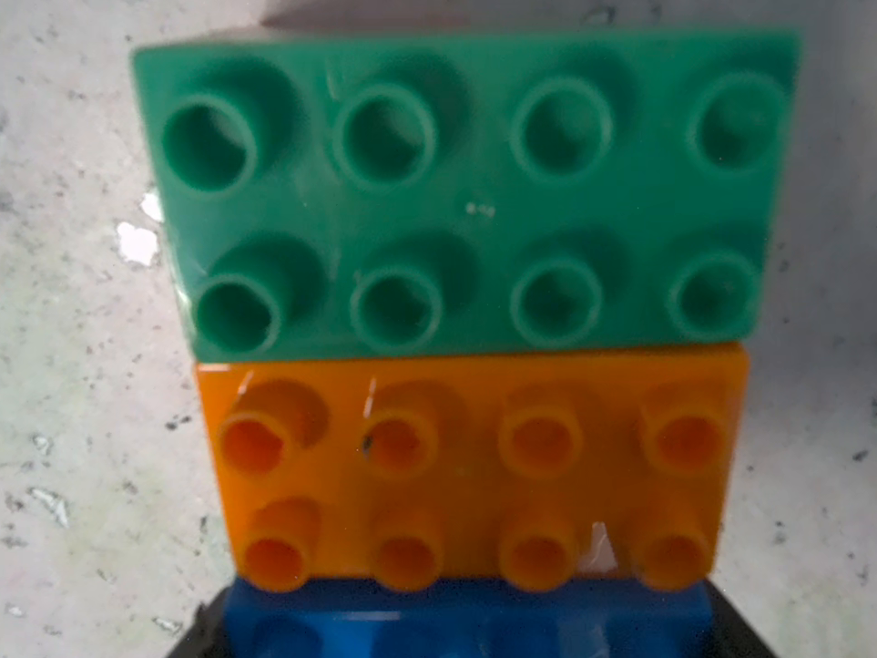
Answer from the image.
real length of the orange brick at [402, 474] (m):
0.060
